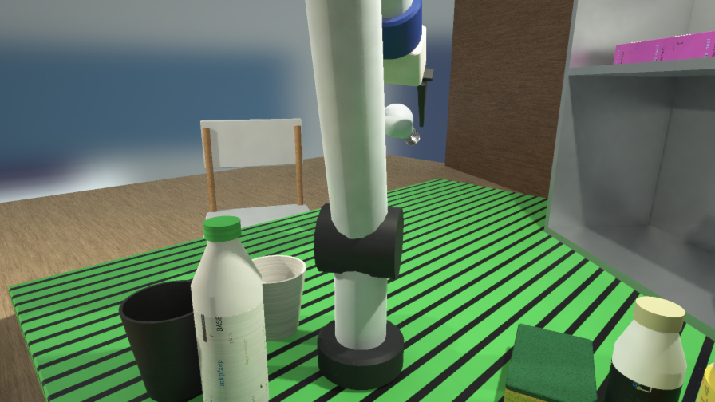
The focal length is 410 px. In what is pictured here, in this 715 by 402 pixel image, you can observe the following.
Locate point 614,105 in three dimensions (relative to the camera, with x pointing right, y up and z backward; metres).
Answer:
(0.491, 0.182, -0.793)

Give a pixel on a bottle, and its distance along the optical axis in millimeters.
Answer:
[229,317], 341 millimeters

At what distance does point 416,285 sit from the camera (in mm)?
626

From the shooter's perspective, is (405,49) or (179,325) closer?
(179,325)

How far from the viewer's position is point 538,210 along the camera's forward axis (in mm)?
1016

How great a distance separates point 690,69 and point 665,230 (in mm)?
427

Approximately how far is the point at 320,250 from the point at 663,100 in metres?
0.786

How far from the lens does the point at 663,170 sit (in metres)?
0.827

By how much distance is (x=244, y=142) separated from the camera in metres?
1.773

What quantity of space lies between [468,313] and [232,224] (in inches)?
13.80

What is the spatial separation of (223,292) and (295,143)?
1543mm

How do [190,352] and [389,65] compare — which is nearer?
[190,352]

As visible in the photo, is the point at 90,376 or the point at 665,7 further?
the point at 665,7

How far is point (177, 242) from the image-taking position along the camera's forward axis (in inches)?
106.56

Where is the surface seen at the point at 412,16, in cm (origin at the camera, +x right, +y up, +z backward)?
(5.6, 19.1, -42.8)

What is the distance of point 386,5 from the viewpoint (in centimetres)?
41.3

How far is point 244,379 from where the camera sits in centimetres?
36.0

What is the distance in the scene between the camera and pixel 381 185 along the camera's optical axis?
0.360 metres

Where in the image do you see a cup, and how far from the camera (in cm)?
[281,293], 46.7 cm
